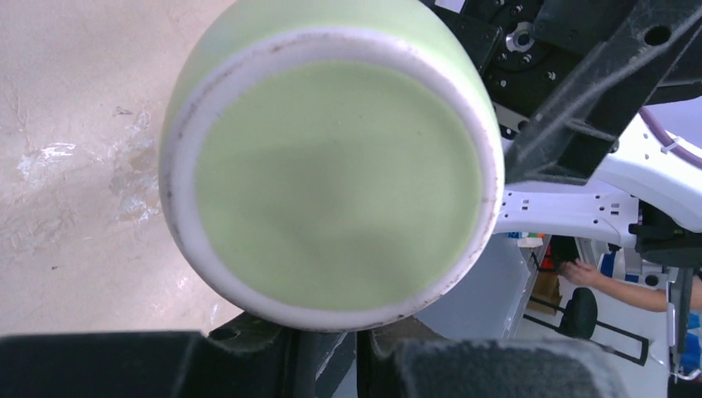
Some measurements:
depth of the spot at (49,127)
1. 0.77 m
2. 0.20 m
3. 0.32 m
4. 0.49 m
3. 0.32 m
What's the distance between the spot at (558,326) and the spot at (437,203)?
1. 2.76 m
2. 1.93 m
1. 2.76 m
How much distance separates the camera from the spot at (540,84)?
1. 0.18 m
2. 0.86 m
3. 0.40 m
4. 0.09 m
1. 0.18 m
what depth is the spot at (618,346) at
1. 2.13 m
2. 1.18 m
1. 2.13 m
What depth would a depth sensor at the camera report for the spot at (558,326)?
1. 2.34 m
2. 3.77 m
1. 2.34 m
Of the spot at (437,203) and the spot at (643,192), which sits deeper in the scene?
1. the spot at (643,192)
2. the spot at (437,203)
1. the spot at (643,192)
